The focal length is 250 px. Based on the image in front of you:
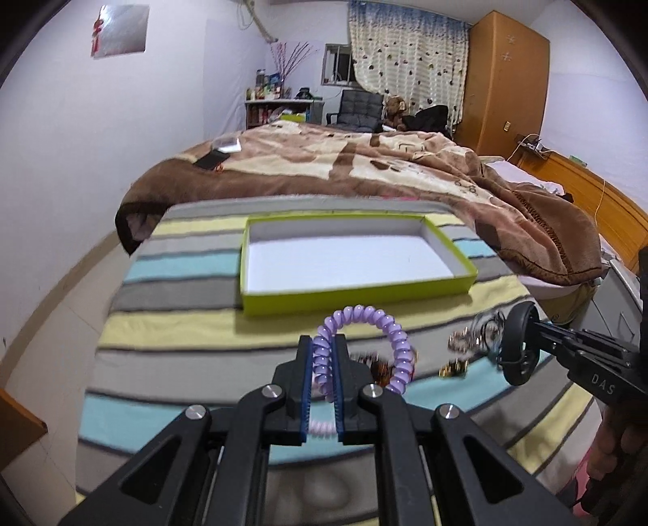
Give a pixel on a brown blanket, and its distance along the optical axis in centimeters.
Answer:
[365, 162], 87.5 centimeters

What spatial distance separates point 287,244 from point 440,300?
0.691 feet

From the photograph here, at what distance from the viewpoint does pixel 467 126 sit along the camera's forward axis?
170.0cm

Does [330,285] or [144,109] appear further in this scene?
[144,109]

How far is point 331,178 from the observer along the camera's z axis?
736 mm

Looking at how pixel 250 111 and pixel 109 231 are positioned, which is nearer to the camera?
pixel 109 231

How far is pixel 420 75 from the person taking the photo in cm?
176.3

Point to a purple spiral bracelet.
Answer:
(389, 324)

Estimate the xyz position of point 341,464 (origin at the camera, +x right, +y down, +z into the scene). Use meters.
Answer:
(0.015, 0.131, 0.139)

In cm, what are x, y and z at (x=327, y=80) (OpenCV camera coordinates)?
(8.1, -216.7, 210.3)

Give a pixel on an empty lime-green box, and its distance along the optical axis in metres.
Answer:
(357,297), 0.246 metres

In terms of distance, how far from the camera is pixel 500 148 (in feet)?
4.576

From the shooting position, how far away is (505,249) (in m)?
0.546

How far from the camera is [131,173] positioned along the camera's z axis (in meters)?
1.098

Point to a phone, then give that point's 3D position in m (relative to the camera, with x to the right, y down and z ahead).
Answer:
[209, 162], at (-0.389, -0.404, 0.742)

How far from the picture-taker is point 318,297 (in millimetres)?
234

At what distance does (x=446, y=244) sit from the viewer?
329 millimetres

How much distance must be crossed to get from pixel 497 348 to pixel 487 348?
0.017m

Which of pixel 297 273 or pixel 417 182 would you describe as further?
pixel 417 182

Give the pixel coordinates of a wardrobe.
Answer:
[506, 81]

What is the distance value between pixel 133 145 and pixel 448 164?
70.04 inches
